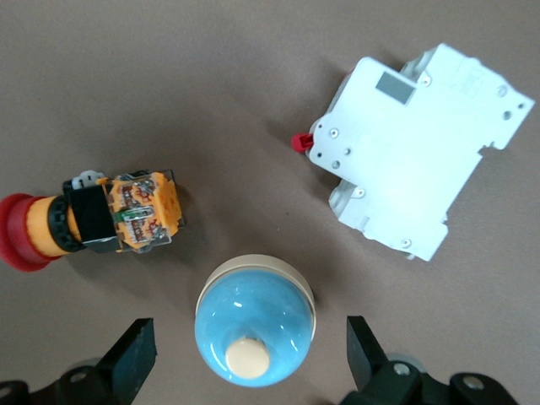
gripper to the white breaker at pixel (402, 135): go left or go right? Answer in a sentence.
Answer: With the gripper as reference, the white breaker at pixel (402, 135) sits to the right.
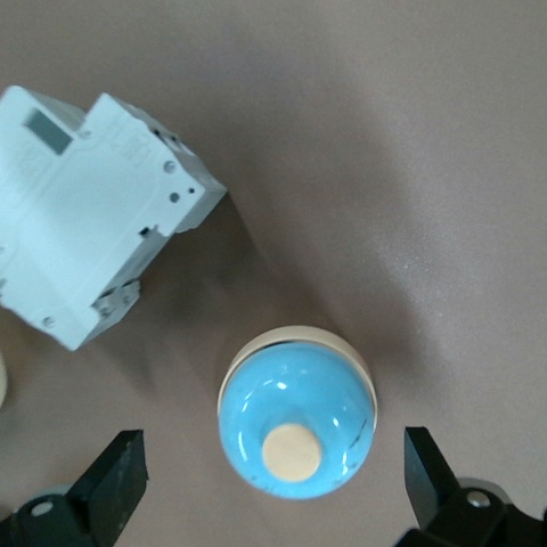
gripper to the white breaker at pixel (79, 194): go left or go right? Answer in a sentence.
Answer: With the gripper as reference, the white breaker at pixel (79, 194) sits to the left.
